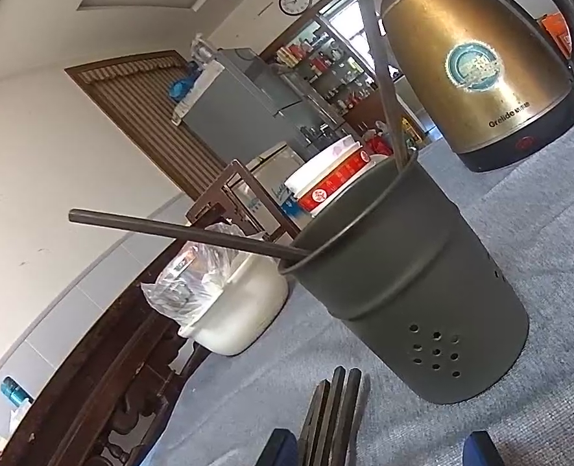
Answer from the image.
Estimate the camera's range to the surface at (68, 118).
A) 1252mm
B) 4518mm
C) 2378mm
C
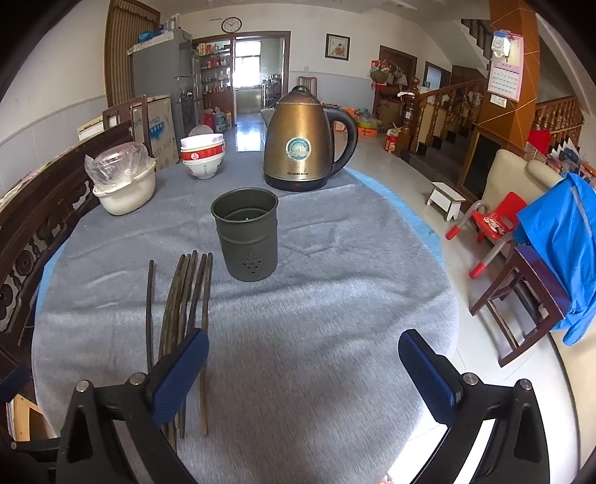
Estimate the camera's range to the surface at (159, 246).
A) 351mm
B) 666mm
A
